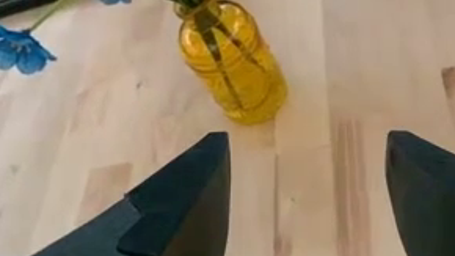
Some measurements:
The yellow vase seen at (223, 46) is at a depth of 38 centimeters.
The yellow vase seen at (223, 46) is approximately 6 centimeters in width.
